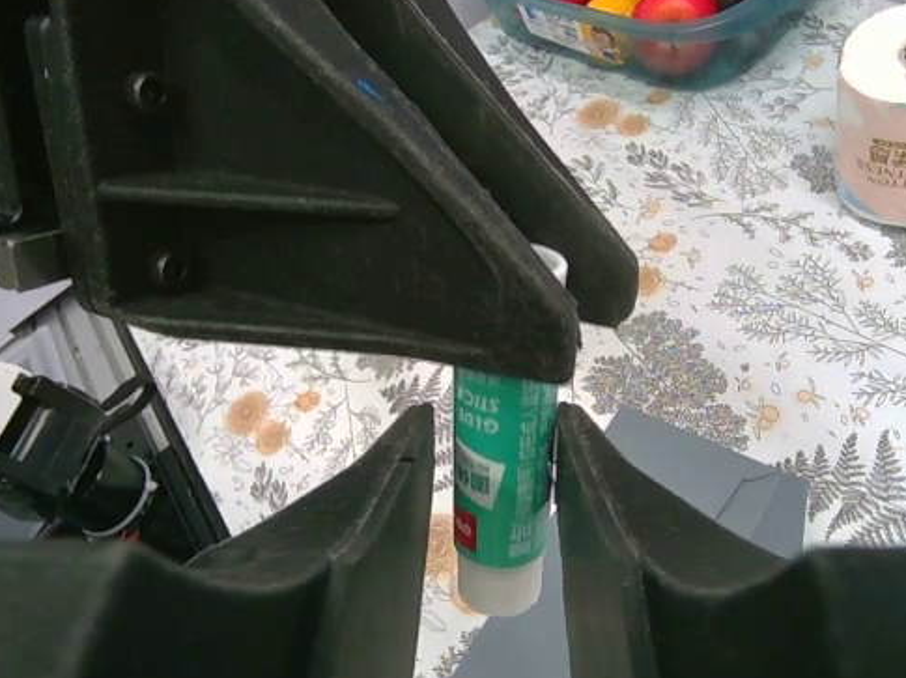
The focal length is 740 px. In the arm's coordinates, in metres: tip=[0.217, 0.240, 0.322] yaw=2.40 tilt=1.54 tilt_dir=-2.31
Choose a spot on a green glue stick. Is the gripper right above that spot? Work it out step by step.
Green glue stick: pixel (503, 411)
Spot straight below the gripper: (494, 420)
Gap right in the image ~ 0.008 m
Gap up in the image ~ -0.010 m
Image right, in the arm's axes = (cos(yaw), sin(yaw)) = (cos(2.40), sin(2.40)) = (-0.737, 0.675)
Image up, in the arm's axes = (-sin(yaw), cos(yaw)) = (-0.675, -0.737)
Move = gap right * image right + gap up * image up = 0.008 * (-0.737, 0.675) + (-0.010) * (-0.675, -0.737) = (0.001, 0.013) m
Target = tip + move = (0.217, 0.240) + (0.001, 0.013) = (0.218, 0.253) m
Length of the move = sqrt(0.001**2 + 0.013**2) = 0.013 m
Lined up (within 0.02 m)? 0.013 < 0.02, so yes
